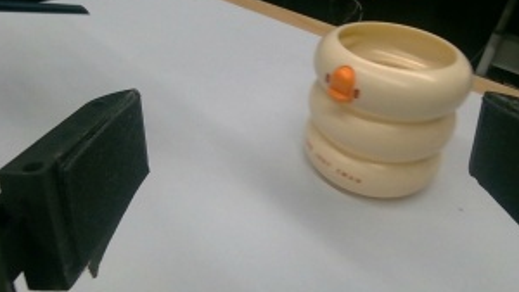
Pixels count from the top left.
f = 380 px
width check, the holder vs 4.3 cm: is it wider
Reply YES or NO. YES
